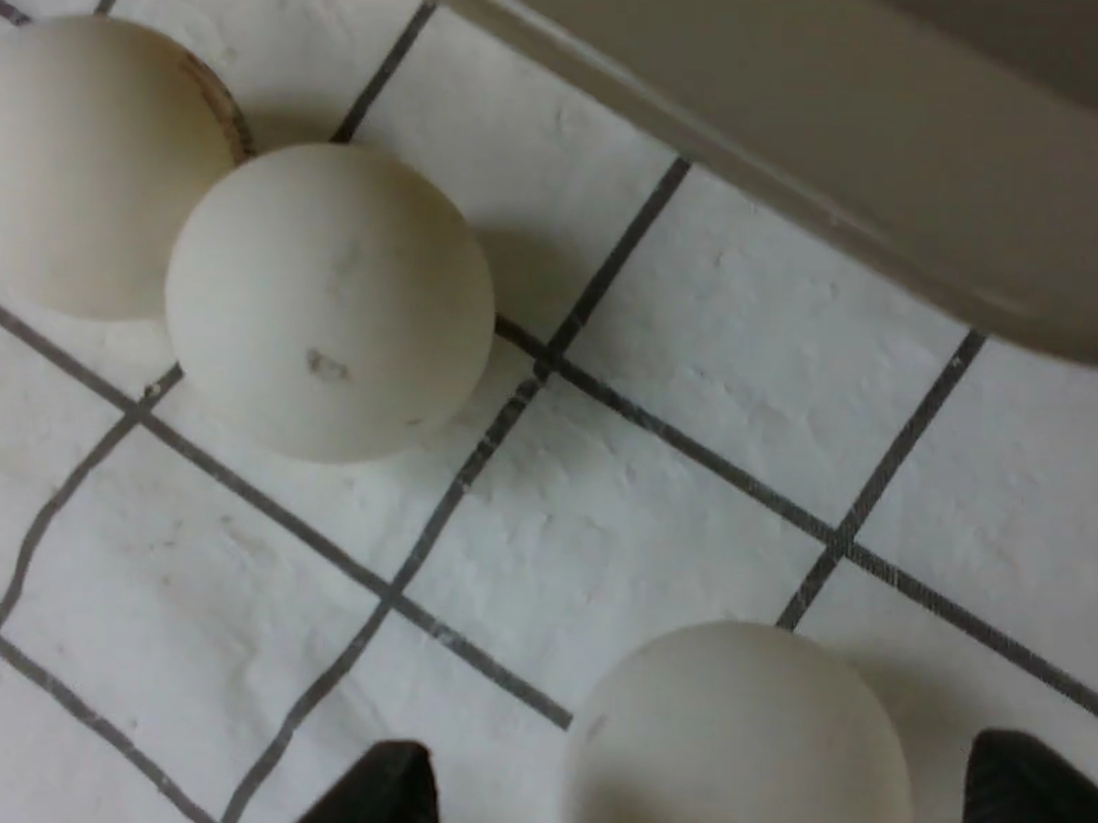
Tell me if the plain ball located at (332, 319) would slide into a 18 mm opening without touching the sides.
no

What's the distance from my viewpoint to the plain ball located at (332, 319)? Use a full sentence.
The plain ball located at (332, 319) has a depth from the camera of 147 mm.

